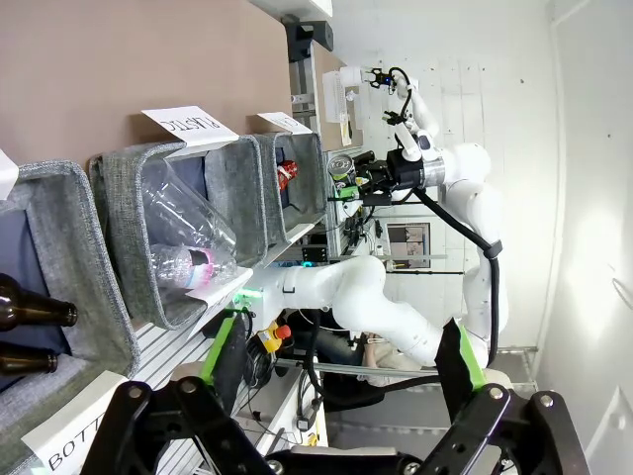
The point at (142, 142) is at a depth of 18.2 inches.
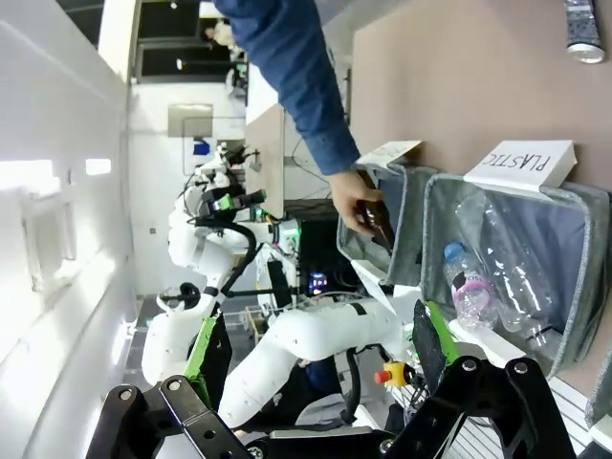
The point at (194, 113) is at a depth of 214.7 inches.
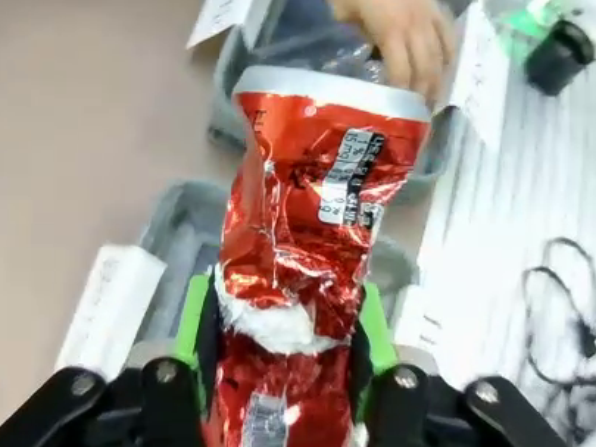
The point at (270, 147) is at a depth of 5.0 inches.
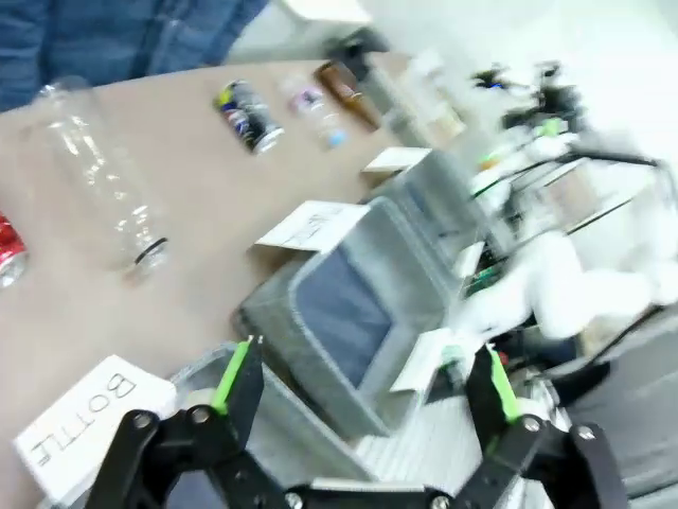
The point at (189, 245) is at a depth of 16.8 inches.
